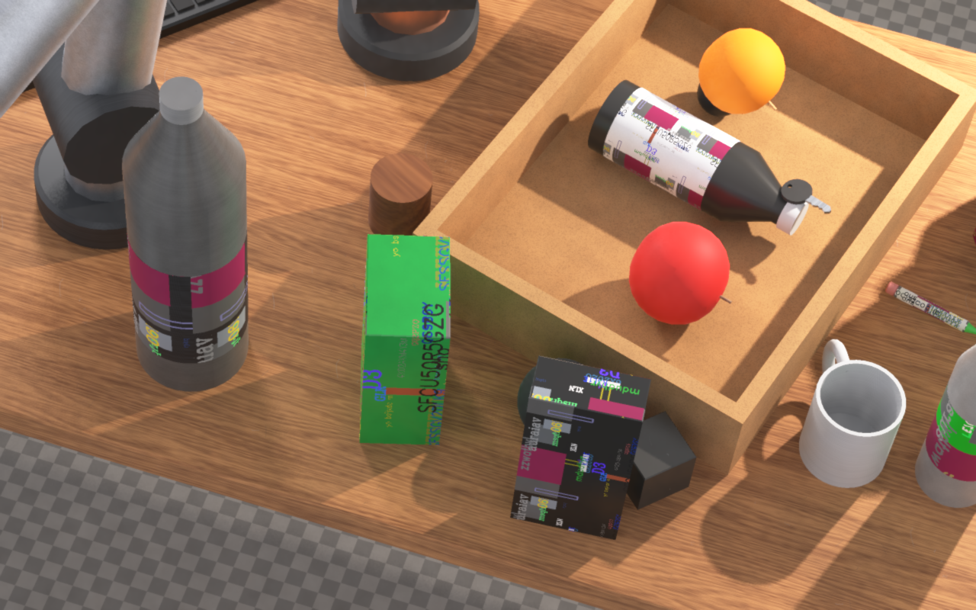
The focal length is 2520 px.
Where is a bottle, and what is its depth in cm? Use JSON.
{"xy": [187, 242], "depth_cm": 179.9}
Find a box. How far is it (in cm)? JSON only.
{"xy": [579, 447], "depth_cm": 181.5}
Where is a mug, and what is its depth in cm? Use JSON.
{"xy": [851, 419], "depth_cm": 198.4}
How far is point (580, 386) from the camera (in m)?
1.784
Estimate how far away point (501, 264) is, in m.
2.047
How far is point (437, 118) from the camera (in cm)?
213.2
